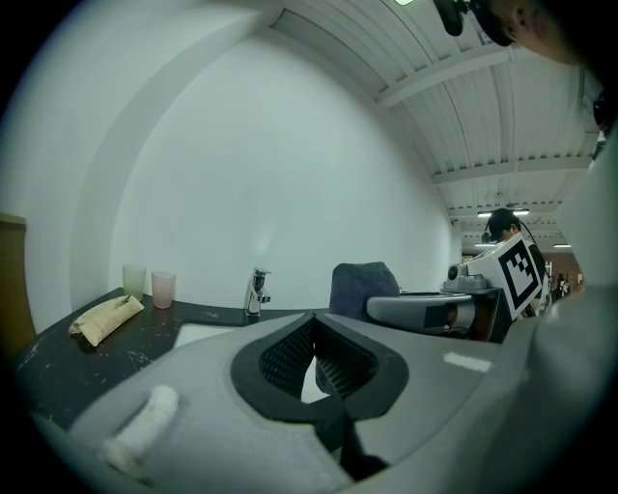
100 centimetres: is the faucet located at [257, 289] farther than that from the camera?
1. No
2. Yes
1
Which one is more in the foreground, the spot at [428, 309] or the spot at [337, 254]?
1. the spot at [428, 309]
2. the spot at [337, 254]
1
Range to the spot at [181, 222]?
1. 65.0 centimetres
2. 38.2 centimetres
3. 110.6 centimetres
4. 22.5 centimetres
2
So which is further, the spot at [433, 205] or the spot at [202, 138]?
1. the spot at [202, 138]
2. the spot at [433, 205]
2
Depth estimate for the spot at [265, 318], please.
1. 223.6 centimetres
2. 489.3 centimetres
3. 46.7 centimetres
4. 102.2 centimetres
3
